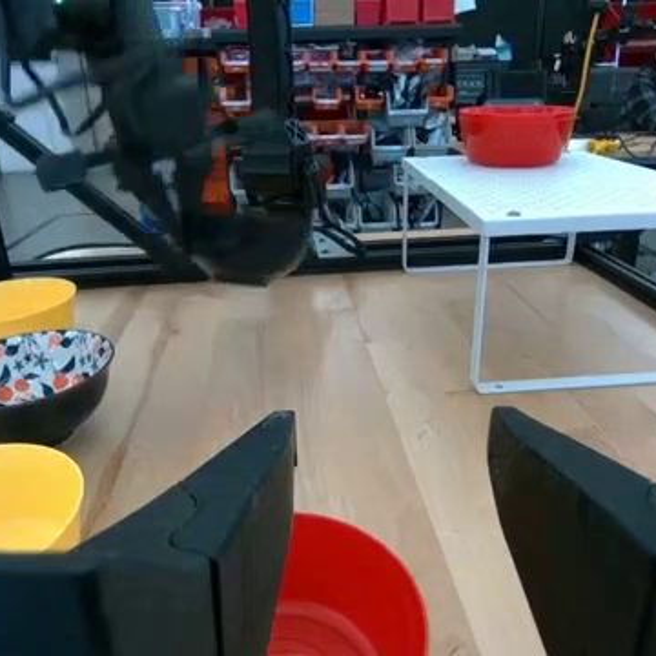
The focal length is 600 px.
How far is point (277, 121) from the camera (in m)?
0.47
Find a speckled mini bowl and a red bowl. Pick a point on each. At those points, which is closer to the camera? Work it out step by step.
Speckled mini bowl: pixel (39, 367), depth ≈ 44.8 cm
Red bowl: pixel (516, 137), depth ≈ 61.2 cm
Compare the depths: 44.8 < 61.2
Closer: speckled mini bowl
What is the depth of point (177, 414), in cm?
44.7
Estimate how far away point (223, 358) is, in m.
0.53
